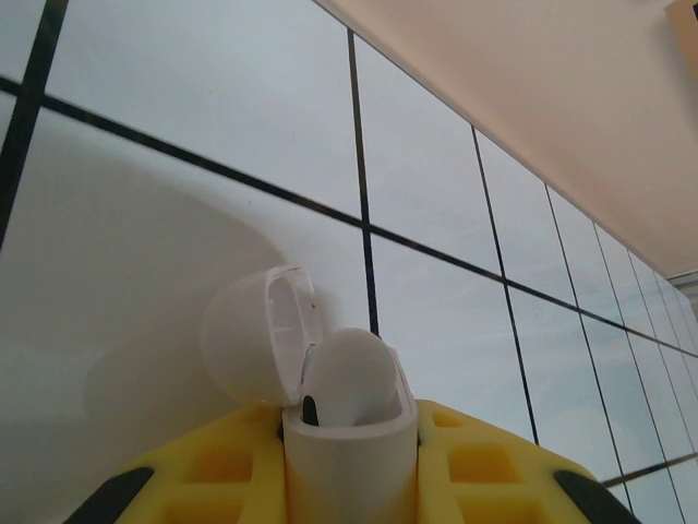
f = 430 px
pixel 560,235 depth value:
30.5 cm.
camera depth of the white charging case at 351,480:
6.1 cm.
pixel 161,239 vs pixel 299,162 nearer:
Pixel 161,239.
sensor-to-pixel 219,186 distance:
11.6 cm.
